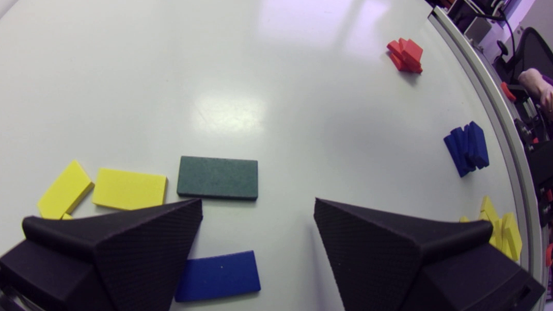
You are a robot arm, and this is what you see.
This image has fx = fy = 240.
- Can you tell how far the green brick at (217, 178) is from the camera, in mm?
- It's 120 mm away.
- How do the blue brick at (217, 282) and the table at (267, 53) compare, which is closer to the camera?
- The blue brick is in front.
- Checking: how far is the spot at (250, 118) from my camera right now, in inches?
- Maybe 6 in.
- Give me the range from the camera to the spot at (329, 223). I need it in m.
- Maybe 0.10 m.
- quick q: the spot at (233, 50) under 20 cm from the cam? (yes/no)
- Yes.
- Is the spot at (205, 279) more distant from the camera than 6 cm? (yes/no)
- Yes.
